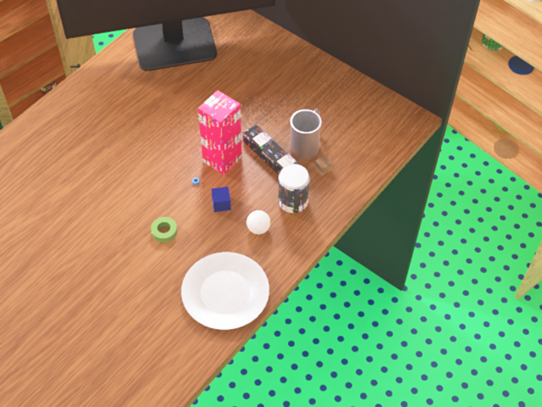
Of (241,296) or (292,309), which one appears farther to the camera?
(292,309)

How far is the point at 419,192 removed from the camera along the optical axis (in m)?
2.658

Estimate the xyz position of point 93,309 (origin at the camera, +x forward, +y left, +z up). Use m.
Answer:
(2.037, 0.407, -0.242)

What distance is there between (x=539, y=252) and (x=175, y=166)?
4.176 feet

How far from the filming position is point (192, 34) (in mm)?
2522

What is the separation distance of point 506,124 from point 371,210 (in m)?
0.762

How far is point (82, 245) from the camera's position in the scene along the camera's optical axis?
2134 millimetres

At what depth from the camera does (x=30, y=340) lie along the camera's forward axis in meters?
1.992

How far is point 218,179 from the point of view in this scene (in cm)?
224.7

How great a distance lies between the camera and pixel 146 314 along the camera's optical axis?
203.1cm

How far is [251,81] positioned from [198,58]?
169 mm

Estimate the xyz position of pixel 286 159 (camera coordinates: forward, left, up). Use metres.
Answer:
(2.236, -0.039, 0.110)

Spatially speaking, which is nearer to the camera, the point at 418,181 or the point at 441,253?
the point at 418,181

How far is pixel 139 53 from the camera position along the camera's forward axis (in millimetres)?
2478

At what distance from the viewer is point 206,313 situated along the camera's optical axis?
2.022 m

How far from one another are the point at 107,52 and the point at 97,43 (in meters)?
1.364

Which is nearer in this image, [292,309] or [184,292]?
[184,292]
